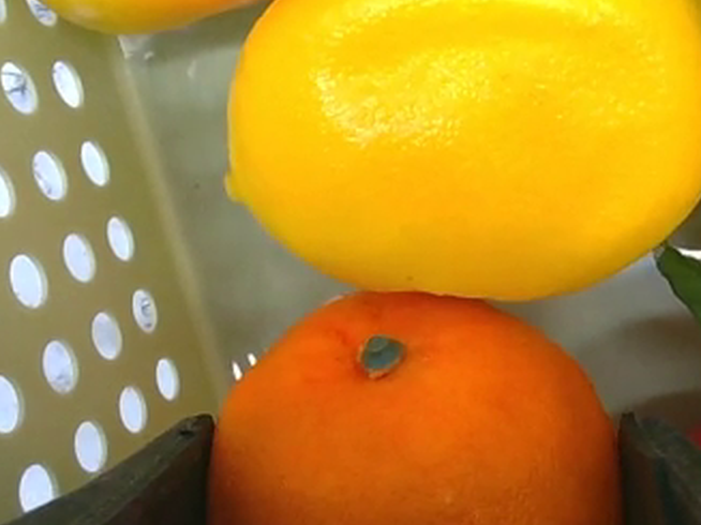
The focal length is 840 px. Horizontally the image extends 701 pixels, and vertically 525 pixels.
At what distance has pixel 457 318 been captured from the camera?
13.3 centimetres

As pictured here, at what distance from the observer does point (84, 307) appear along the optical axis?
15.5 centimetres

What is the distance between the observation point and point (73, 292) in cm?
15.2

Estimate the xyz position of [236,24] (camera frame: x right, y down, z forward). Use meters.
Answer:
(-0.022, -0.048, 0.178)

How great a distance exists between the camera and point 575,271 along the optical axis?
0.129m

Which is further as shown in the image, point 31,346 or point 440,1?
point 31,346

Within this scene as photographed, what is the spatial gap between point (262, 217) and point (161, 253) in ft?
0.150

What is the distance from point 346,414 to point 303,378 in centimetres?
1.0

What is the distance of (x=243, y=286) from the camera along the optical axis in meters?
0.191

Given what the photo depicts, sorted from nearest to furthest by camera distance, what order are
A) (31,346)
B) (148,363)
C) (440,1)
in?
(440,1) → (31,346) → (148,363)

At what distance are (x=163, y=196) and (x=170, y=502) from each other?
0.087m

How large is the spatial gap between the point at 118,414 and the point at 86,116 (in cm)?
5.6

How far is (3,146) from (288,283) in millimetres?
66

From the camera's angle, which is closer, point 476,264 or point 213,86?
point 476,264

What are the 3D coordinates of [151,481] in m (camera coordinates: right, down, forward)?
(-0.026, 0.029, 0.113)

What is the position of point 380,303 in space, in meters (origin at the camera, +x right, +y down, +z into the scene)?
(0.005, 0.007, 0.139)

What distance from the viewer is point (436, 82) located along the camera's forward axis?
11.7 centimetres

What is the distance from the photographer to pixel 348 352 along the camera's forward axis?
12.7cm

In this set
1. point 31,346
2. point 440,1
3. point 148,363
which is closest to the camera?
point 440,1

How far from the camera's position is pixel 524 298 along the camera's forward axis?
5.38 inches

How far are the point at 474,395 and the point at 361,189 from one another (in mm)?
35

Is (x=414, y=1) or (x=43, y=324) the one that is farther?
(x=43, y=324)

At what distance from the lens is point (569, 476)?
0.385 ft
